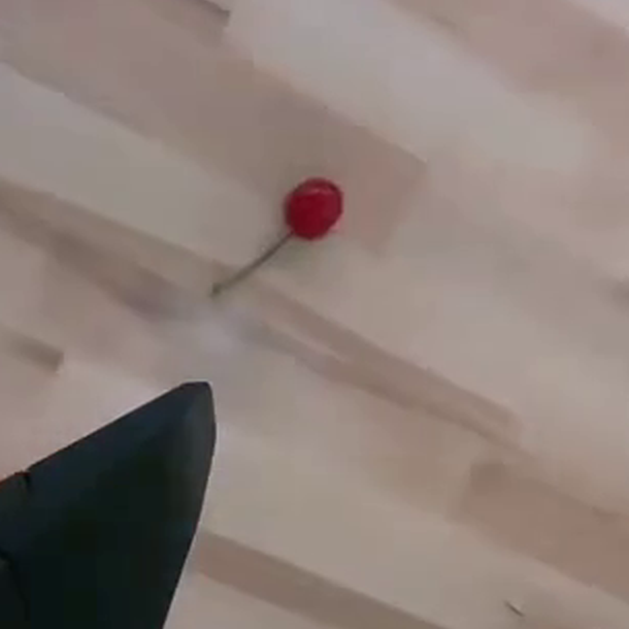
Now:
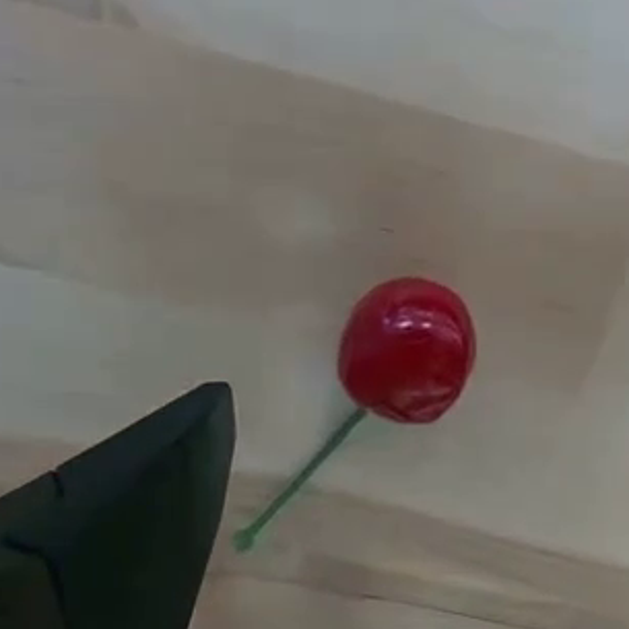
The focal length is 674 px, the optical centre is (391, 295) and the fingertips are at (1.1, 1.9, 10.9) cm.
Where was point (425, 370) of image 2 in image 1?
[322, 216]
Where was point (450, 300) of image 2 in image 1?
[338, 188]
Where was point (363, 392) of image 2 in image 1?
[294, 220]
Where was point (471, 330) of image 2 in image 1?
[344, 202]
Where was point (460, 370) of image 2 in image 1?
[336, 217]
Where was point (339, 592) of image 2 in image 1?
[253, 341]
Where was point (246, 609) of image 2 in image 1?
[204, 340]
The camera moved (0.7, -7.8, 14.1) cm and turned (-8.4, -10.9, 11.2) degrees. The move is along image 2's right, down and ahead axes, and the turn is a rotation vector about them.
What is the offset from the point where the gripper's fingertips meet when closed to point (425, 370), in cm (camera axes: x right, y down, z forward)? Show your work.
In image 1: (322, 216)
Lens distortion: small
Without the rotation = (322, 216) rotated by (8.4, 10.9, -11.2) degrees = (426, 117)
Parallax in y = 117 − 370 = -253 px
Pixels from centre = 117 − 295 = -178 px
Depth = (focal length × move down − pixels from centre × move ahead) ÷ parallax = (674 × (-7.8) − (-178) × 14.1) ÷ (-253) = (-5257.2 − (-2509.8)) ÷ (-253) = -2747.4 ÷ (-253) = 10.9 cm
Right of the camera = (x − centre x) × depth ÷ focal length = (425 − 391) × 10.9 ÷ 674 = 0.5 cm
Down from the camera = (y − centre y) × depth ÷ focal length = (370 − 295) × 10.9 ÷ 674 = 1.2 cm
From the fingertips = (right, down, depth) − fingertips = (0.5, 1.2, 10.9) − (1.1, 1.9, 10.9) = (-0.6, -0.7, 0.0) cm
Is that point where the fingertips would close? yes
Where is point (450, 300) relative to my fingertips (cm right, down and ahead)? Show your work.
In image 1: (338, 188)
Lens distortion: small
Without the rotation = (338, 188) rotated by (8.4, 10.9, -11.2) degrees = (436, 84)
Parallax in y = 84 − 300 = -216 px
Pixels from centre = 84 − 295 = -211 px
Depth = (focal length × move down − pixels from centre × move ahead) ÷ parallax = (674 × (-7.8) − (-211) × 14.1) ÷ (-216) = (-5257.2 − (-2975.1)) ÷ (-216) = -2282.1 ÷ (-216) = 10.6 cm
Right of the camera = (x − centre x) × depth ÷ focal length = (450 − 391) × 10.6 ÷ 674 = 0.9 cm
Down from the camera = (y − centre y) × depth ÷ focal length = (300 − 295) × 10.6 ÷ 674 = 0.1 cm
From the fingertips = (right, down, depth) − fingertips = (0.9, 0.1, 10.6) − (1.1, 1.9, 10.9) = (-0.2, -1.8, -0.3) cm
Is that point where the fingertips would close? maybe
